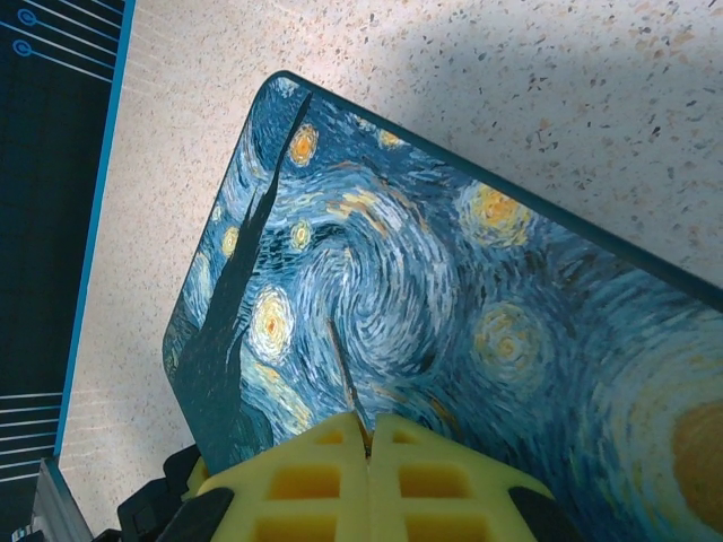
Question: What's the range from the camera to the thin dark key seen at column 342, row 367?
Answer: 11.8 centimetres

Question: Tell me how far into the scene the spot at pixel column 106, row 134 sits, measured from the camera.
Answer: 58.8 centimetres

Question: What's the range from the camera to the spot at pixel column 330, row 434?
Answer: 8.2 centimetres

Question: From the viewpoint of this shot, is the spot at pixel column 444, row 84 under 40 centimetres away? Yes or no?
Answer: yes

